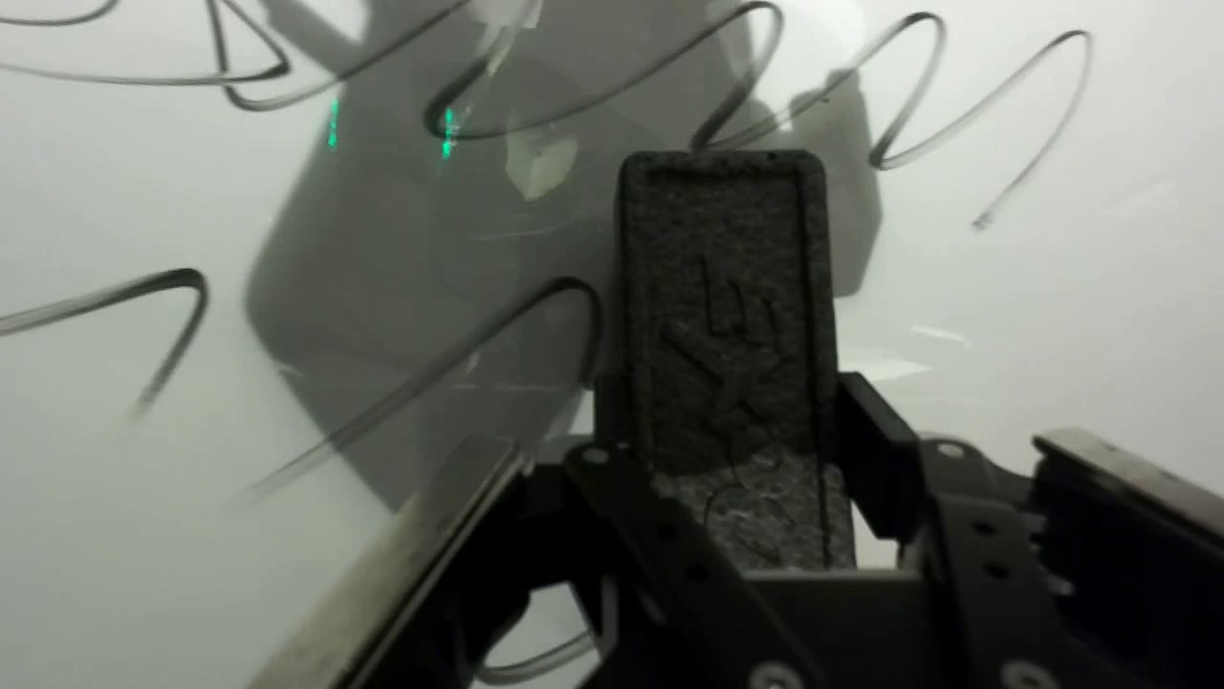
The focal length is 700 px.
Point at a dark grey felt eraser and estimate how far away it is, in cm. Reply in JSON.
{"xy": [720, 211], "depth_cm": 16.8}
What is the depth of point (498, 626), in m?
0.12
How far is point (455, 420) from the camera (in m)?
0.21
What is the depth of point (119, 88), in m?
0.19
